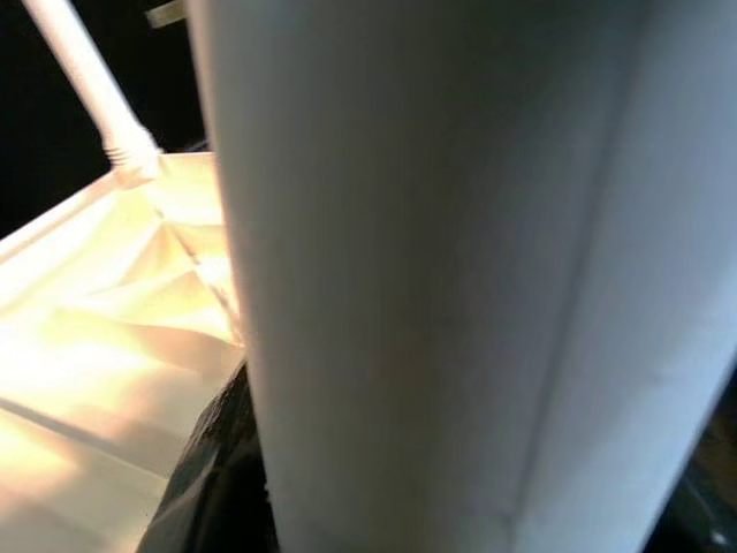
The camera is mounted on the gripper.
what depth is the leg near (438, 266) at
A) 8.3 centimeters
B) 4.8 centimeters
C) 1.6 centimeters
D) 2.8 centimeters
B
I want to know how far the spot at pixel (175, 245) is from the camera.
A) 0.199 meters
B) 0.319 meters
B
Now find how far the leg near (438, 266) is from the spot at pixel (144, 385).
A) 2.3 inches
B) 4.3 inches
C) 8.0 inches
C
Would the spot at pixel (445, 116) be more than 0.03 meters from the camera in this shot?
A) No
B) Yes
B
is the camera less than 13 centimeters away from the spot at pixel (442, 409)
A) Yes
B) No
A
